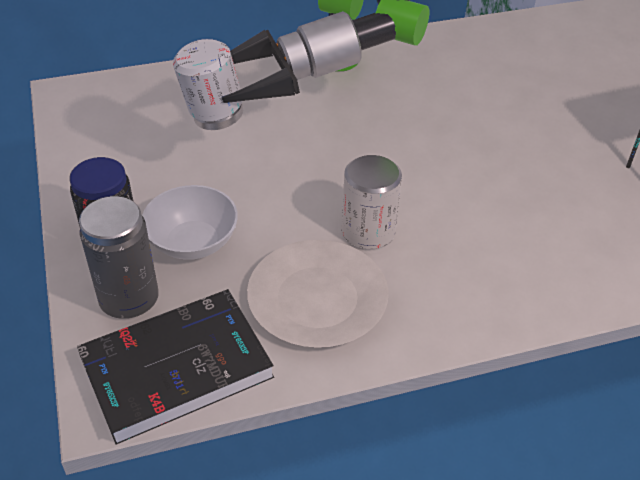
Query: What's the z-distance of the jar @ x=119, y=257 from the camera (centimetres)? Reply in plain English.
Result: The jar @ x=119, y=257 has a depth from the camera of 94.4 cm.
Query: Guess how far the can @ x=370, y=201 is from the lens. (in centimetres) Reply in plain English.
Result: The distance between the lens and the can @ x=370, y=201 is 104.9 cm.
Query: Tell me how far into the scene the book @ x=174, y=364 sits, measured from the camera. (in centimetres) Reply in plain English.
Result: The book @ x=174, y=364 sits 95.2 cm from the camera.
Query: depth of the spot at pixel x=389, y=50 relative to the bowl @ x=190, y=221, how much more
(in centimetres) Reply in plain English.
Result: The depth offset of the spot at pixel x=389, y=50 relative to the bowl @ x=190, y=221 is 31.1 cm.
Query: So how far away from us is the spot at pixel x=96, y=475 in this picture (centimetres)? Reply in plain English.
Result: Measured from the camera, the spot at pixel x=96, y=475 is 177.9 cm away.
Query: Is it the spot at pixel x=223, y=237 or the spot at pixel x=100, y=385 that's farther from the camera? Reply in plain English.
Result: Checking the spot at pixel x=223, y=237 against the spot at pixel x=100, y=385, the farther from the camera turns out to be the spot at pixel x=223, y=237.
